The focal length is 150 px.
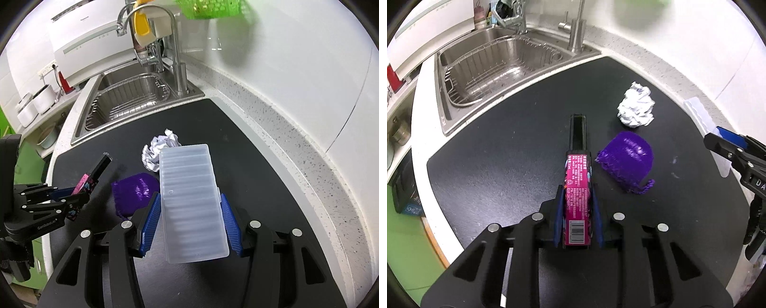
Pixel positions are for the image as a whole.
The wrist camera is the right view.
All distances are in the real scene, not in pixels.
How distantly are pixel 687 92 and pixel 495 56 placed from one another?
614 mm

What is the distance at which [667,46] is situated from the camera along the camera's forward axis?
0.227 metres

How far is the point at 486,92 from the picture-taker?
41.1 centimetres

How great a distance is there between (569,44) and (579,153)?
1.096 ft

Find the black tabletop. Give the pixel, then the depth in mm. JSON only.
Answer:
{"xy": [493, 166], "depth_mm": 152}

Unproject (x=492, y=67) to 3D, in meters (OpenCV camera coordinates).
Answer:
(-0.307, -0.312, 0.400)

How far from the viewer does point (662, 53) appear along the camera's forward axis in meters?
0.251

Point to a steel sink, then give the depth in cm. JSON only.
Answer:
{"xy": [500, 69], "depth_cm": 42.4}

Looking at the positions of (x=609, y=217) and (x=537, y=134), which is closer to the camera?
(x=609, y=217)

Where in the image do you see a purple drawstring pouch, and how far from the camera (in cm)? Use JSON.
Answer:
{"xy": [625, 163], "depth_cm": 16.7}

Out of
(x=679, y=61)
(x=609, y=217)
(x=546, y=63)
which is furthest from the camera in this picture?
(x=546, y=63)

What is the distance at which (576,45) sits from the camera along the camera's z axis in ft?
0.977

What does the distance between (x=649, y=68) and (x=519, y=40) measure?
0.416 meters

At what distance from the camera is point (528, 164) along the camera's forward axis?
0.524 ft

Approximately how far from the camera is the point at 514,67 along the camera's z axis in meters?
0.441

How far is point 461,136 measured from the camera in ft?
0.534

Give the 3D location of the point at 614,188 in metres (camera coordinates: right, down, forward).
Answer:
(0.044, 0.040, 0.160)

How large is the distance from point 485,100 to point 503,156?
113 mm

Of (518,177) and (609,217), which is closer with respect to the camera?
(609,217)

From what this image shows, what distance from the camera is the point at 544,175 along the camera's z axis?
157mm
